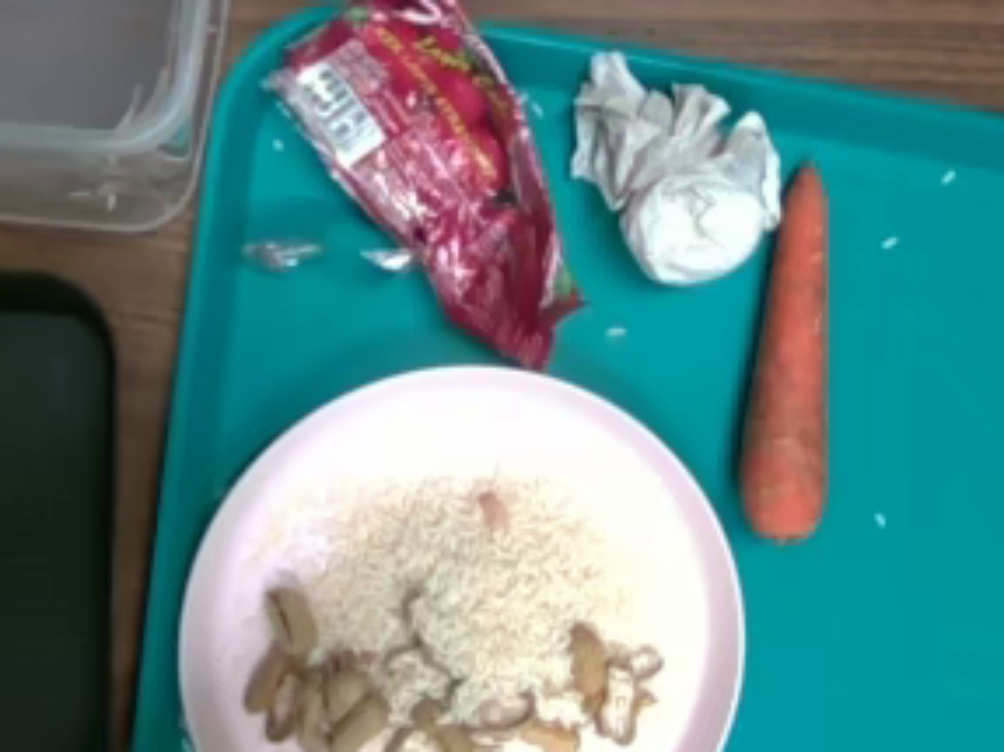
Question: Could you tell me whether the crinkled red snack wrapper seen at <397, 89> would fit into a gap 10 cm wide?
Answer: Yep

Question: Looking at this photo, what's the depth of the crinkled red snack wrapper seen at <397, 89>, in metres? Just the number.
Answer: 0.369

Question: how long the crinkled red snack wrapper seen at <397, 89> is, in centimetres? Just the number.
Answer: 11.9

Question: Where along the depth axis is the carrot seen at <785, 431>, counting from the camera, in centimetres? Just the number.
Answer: 38.2

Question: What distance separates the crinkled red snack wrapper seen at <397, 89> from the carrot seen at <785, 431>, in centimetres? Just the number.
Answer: 17.1

